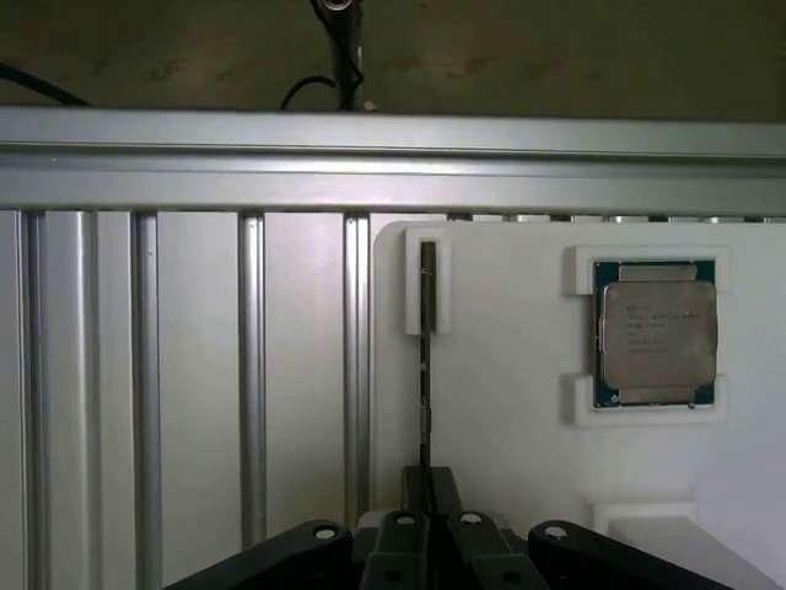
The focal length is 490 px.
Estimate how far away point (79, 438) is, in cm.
17.4
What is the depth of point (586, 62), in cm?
107.1
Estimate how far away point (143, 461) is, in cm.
17.8
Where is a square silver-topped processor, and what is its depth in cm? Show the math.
Pixel: (658, 325)
Endpoints: (599, 335), (716, 335)
Size in the image = 716 - 599 = 117 px
Physical size ≈ 4.1 cm
Distance from the camera = focal length · physical size / size in the image = 490 · 4.1 / 117 = 17.2 cm
